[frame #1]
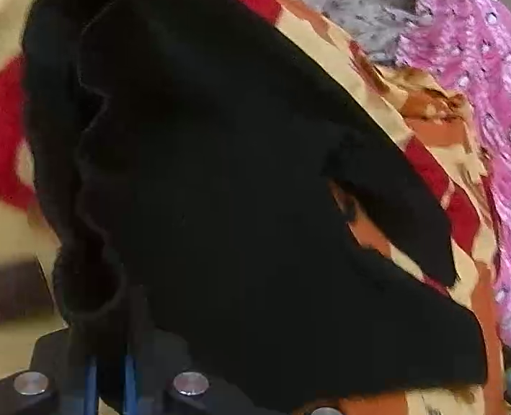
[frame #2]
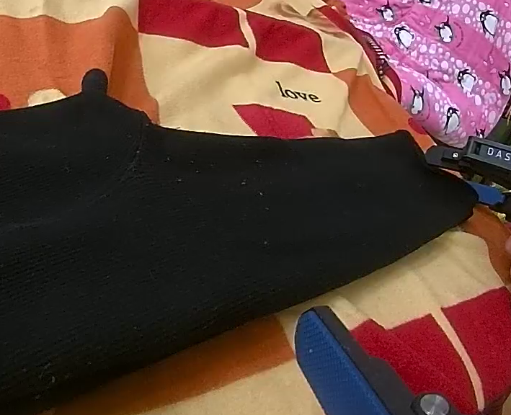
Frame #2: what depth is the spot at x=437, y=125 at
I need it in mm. 810 mm
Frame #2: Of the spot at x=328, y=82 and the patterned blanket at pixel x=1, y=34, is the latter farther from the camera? no
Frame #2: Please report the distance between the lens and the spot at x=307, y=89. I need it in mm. 469 mm
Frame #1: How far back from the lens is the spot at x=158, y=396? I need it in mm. 80 mm
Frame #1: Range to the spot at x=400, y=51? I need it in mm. 1056 mm
